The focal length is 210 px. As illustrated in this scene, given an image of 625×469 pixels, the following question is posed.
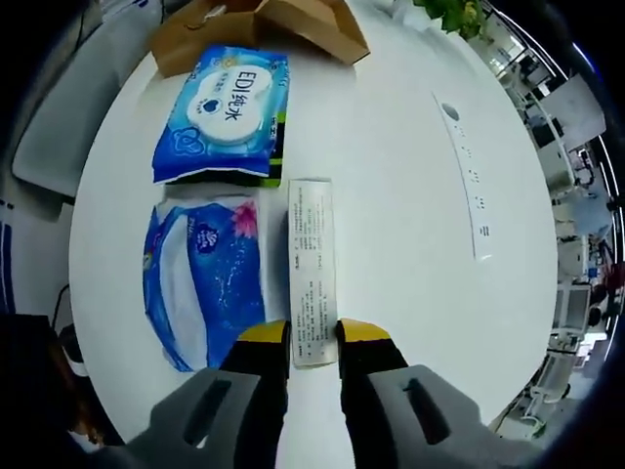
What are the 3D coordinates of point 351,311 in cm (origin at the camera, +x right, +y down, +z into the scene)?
(3.4, 7.4, 17.7)

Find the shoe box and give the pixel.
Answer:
(264,24)

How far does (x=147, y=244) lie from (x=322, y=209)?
5.26 inches

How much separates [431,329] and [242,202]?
231 millimetres

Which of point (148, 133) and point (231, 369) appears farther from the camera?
point (148, 133)

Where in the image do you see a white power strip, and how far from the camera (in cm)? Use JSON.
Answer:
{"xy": [471, 175], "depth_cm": 23.5}

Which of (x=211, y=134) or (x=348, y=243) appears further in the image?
(x=348, y=243)

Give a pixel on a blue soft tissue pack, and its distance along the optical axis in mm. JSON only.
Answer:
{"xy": [202, 278], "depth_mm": 111}

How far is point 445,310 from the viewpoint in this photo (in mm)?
192

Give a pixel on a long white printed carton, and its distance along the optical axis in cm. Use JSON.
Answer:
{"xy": [312, 259], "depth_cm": 12.1}

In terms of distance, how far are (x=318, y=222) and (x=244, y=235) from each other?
2.07 inches

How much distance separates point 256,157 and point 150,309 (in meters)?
0.133

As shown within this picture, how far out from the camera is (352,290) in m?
0.180

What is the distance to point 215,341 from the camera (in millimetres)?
102

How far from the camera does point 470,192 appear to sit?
0.228 m

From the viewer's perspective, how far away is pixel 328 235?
4.91 inches

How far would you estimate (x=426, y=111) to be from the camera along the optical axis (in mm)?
242

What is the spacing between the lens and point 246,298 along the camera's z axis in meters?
0.123

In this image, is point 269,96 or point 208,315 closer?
point 208,315

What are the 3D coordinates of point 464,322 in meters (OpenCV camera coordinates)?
(0.195, 0.119, 0.194)

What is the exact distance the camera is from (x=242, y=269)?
128 millimetres
